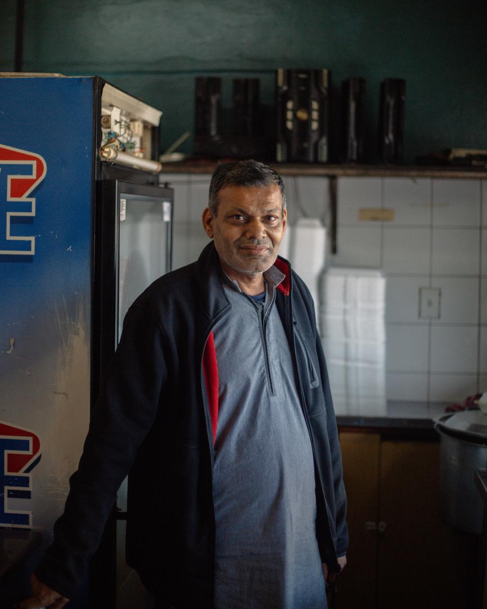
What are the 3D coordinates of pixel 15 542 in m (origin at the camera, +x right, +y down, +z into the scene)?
(-0.57, 0.60, 1.67)

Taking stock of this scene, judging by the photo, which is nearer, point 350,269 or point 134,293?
point 134,293

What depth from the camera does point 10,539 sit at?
1.68 metres

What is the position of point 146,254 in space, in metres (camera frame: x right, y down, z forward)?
(-0.31, -0.16, 2.15)

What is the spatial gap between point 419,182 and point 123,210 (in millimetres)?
1824

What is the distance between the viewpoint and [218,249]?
1.58 metres

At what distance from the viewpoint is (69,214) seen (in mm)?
1687

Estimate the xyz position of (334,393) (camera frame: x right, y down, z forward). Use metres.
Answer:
(0.41, 0.41, 3.03)

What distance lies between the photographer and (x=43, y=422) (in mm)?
1727

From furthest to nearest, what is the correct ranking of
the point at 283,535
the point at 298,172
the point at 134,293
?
the point at 298,172 → the point at 134,293 → the point at 283,535

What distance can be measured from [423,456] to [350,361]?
21.0 inches

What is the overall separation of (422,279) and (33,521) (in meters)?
2.13

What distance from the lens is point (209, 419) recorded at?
4.74 feet

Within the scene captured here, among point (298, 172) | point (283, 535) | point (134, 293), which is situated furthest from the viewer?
point (298, 172)

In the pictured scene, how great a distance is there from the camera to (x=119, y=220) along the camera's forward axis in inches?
68.3

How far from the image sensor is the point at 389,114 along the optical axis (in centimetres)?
294

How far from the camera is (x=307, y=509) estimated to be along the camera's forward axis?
1567mm

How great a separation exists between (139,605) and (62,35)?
2638mm

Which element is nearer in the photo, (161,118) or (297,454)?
(297,454)

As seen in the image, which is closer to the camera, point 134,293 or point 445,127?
point 134,293

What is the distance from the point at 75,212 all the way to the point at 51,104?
0.28 m

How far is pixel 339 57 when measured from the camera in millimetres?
3188

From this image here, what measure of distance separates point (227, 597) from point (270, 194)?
3.00 feet
